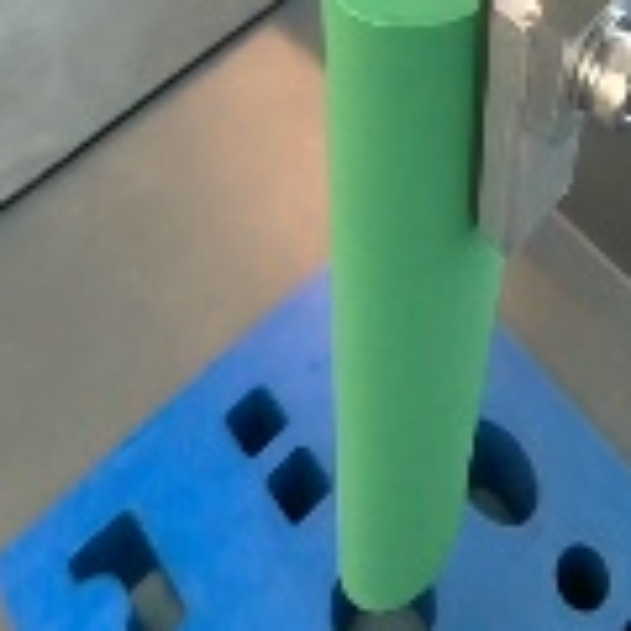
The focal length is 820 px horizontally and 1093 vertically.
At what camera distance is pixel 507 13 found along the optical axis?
10.4cm

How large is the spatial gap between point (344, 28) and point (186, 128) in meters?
0.440

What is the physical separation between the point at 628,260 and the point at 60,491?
0.319 meters

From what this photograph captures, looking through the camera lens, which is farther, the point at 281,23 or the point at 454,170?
the point at 281,23

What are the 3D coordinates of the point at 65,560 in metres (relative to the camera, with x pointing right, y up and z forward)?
(-0.104, -0.077, 0.359)

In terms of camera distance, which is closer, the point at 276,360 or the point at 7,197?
the point at 276,360

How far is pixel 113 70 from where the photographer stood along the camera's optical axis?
547 millimetres

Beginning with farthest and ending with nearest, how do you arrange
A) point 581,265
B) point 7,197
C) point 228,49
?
point 228,49
point 7,197
point 581,265

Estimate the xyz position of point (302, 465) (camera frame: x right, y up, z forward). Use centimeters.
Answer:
(-0.5, -5.1, 37.7)

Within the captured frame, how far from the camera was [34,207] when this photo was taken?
0.521 meters

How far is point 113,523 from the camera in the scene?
0.366 m

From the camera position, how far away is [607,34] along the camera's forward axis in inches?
4.14

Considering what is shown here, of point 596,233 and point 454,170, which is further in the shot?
point 596,233

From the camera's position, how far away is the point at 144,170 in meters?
0.528

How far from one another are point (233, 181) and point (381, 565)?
0.335m

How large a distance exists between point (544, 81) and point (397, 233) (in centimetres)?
3.4

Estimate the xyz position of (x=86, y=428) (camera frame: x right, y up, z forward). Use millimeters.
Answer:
(-119, -44, 445)

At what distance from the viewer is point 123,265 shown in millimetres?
494

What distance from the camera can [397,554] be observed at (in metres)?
0.201

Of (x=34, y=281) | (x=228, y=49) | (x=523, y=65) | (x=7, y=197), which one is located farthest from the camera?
(x=228, y=49)

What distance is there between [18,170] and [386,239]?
1.455 ft

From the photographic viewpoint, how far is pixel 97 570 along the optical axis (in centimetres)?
37.1

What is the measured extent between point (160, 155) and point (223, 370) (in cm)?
17.7
